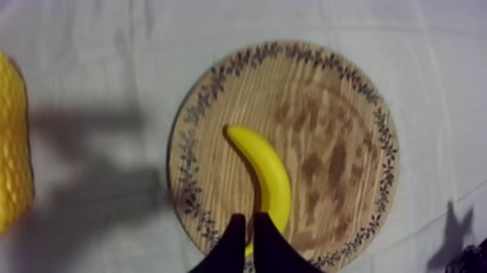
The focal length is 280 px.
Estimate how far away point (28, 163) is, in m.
0.289
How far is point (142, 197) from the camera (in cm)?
32.8
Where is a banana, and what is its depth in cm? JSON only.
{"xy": [257, 151], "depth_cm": 34.8}
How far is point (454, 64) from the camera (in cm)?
48.5
